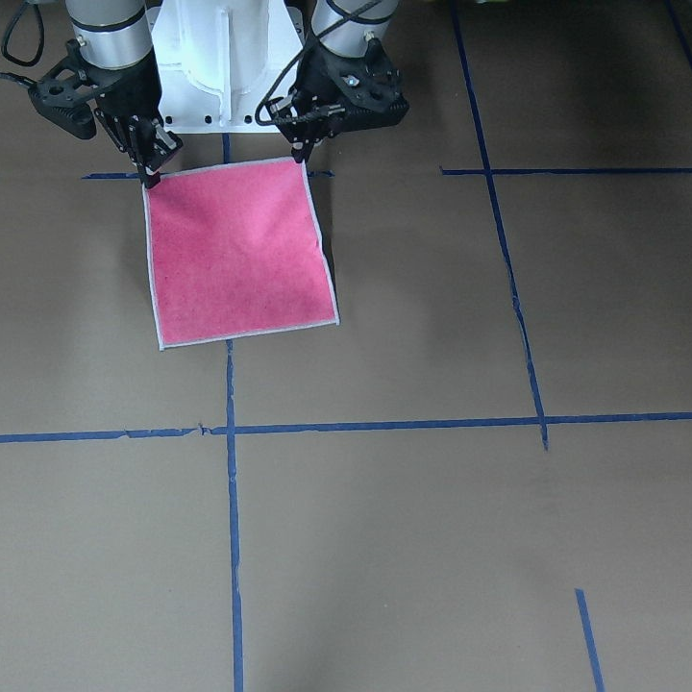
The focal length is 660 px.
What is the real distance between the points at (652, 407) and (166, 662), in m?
0.686
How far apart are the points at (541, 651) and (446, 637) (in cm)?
10.5
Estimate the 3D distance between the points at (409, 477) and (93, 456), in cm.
38.9
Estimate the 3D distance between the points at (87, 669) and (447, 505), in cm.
45.1
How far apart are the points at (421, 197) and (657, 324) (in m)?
0.375
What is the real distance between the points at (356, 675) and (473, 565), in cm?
18.5
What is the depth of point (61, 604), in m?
0.745
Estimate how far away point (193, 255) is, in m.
0.916
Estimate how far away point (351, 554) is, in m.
0.780
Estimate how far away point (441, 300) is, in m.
0.923
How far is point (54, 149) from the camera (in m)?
1.003
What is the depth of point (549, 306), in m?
0.924
